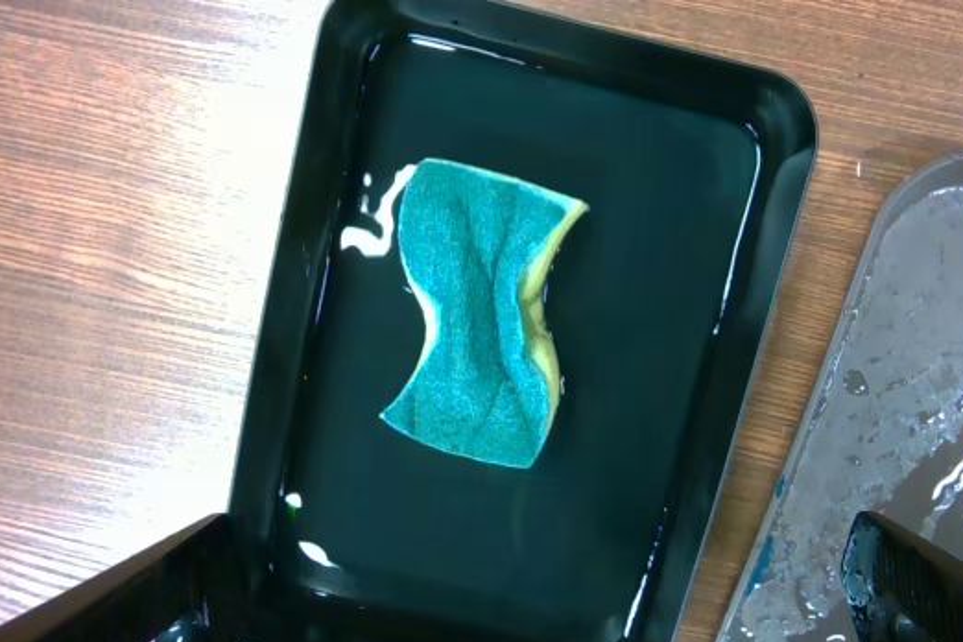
How far past the fingertips, in the pointing direction, is the tray @ (441, 554)? Tell me briefly.

I'd say 13.3 centimeters.

How do I reposition the tool tip sideways and up or down so it's aimed at the sponge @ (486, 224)? Use a full sentence.

2.3 centimeters to the left and 0.9 centimeters up should do it.

What's the tool-frame vertical offset between the gripper's line and the tray @ (441, 554)? Tell me briefly.

Offset is 14.2 centimeters down.

Tell me the along-axis distance from the gripper's tips to the sponge. Tell me briefly.

15.4 centimeters.

How much lateral travel brings the tool tip in line with the tray @ (441, 554)? Tell me briefly.

4.8 centimeters to the left, roughly.

